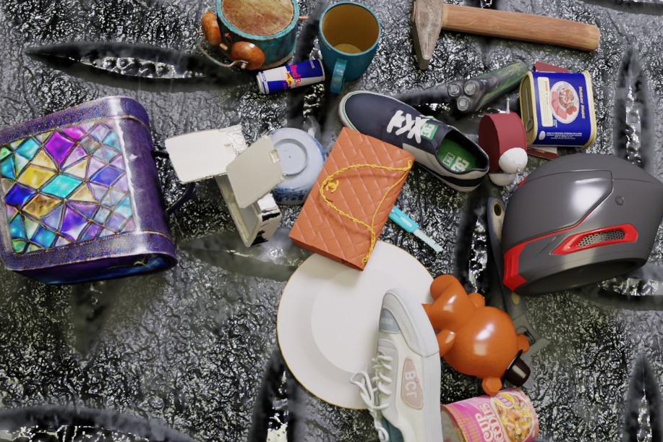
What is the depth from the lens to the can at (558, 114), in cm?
98.4
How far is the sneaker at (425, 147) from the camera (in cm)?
94.2
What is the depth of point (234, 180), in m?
0.759
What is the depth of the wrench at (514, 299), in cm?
93.3
